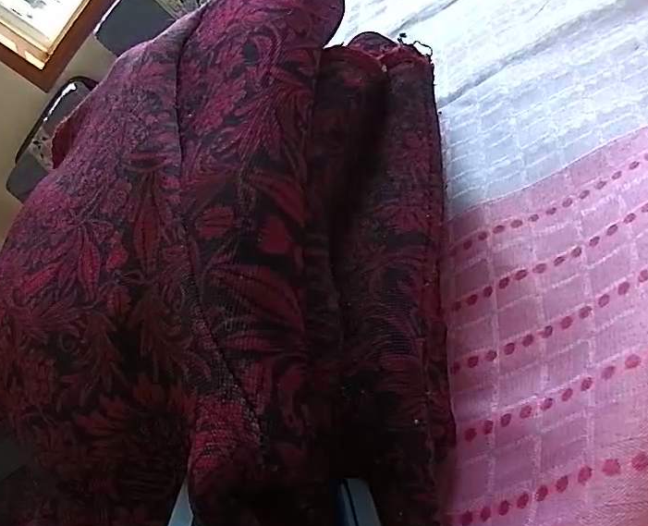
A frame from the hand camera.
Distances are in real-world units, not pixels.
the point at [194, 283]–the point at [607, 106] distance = 12.5 centimeters
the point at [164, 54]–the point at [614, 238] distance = 13.9 centimeters
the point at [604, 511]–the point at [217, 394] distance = 7.6 centimeters
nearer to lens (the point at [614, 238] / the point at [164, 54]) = the point at [614, 238]
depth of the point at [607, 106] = 14.8 centimeters
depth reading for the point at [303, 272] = 11.9 centimeters
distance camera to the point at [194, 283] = 11.3 centimeters
